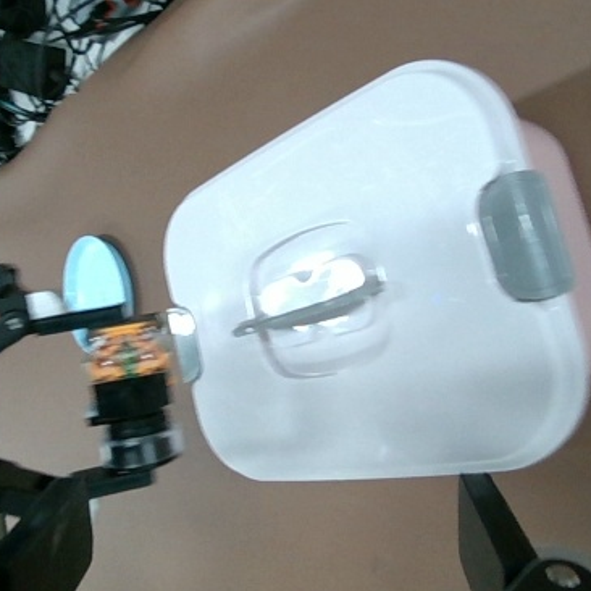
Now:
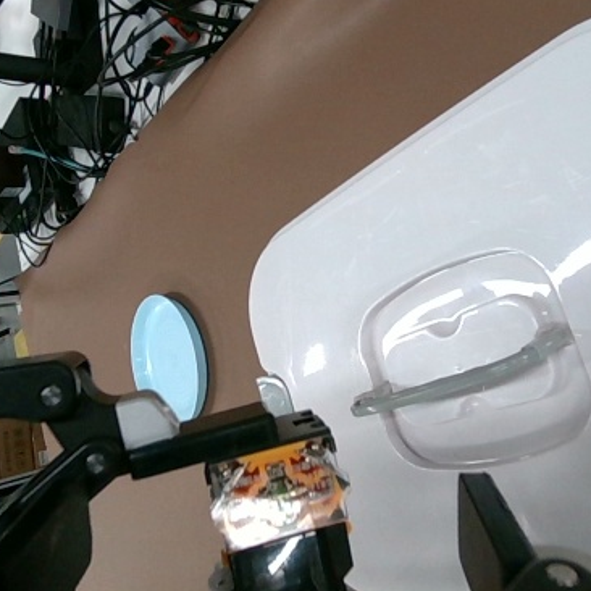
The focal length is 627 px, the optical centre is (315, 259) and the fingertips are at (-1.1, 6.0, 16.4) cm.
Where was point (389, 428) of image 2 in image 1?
[264, 349]
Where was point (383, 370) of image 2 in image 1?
[261, 305]
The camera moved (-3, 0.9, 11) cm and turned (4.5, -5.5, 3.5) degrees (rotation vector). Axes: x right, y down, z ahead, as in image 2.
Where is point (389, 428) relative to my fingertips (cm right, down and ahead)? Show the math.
Match in image 1: (264, 349)
Lens distortion: small
Without the rotation = (264, 349) rotated by (-4.5, 5.5, -3.5) degrees = (331, 401)
Shift in x = 331 − 389 = -58 px
Pixels from centre = 331 − 315 = 16 px
Depth = (focal length × move right − pixels from centre × move ahead) / shift = (627 × (-3) − 16 × 11) / (-58) = (-1881 − 176) / (-58) = -2057 / (-58) = 35.5 cm
Right of the camera = (x − centre x) × depth / focal length = (389 − 315) × 35.5 / 627 = 4.2 cm
Down from the camera = (y − centre y) × depth / focal length = (428 − 259) × 35.5 / 627 = 9.6 cm
Offset = (right, down, depth) − fingertips = (4.2, 9.6, 35.5) − (-1.1, 6.0, 16.4) = (5.3, 3.6, 19.1) cm
If I closed now, would that point be between the fingertips? no
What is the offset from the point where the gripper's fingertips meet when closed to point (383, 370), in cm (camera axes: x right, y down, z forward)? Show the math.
Match in image 1: (261, 305)
Lens distortion: small
Without the rotation = (261, 305) rotated by (-4.5, 5.5, -3.5) degrees = (326, 356)
Shift in x = 326 − 383 = -57 px
Pixels from centre = 326 − 315 = 11 px
Depth = (focal length × move right − pixels from centre × move ahead) / shift = (627 × (-3) − 11 × 11) / (-57) = (-1881 − 121) / (-57) = -2002 / (-57) = 35.1 cm
Right of the camera = (x − centre x) × depth / focal length = (383 − 315) × 35.1 / 627 = 3.8 cm
Down from the camera = (y − centre y) × depth / focal length = (370 − 259) × 35.1 / 627 = 6.2 cm
Offset = (right, down, depth) − fingertips = (3.8, 6.2, 35.1) − (-1.1, 6.0, 16.4) = (4.9, 0.2, 18.7) cm
If I closed now, would that point be between the fingertips? no
